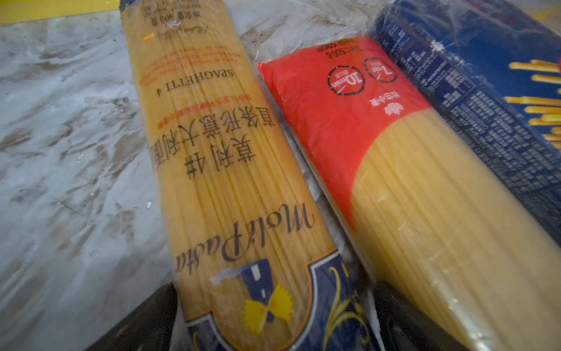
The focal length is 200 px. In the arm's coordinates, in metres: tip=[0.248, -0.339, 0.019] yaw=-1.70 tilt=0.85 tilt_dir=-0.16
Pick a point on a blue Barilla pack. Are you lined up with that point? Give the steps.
Blue Barilla pack: at (478, 56)
Going straight down, the gripper lands at: (274, 298)
Error right in the image ~ 0.113 m
Error up in the image ~ 0.116 m
Image right, in the arm's axes = (cos(yaw), sin(yaw)) = (cos(-1.70), sin(-1.70)) = (-0.129, -0.992)
Image up, in the arm's axes = (-sin(yaw), cos(yaw)) = (0.992, -0.129)
Move = error right * image right + error up * image up = 0.113 * (-0.129, -0.992) + 0.116 * (0.992, -0.129) = (0.100, -0.127) m
Goal = tip + move = (0.248, -0.339) + (0.100, -0.127) = (0.348, -0.466) m
Distance to move = sqrt(0.100**2 + (-0.127)**2) = 0.162 m
Lined up (within 0.02 m)? 0.162 >= 0.02, so no
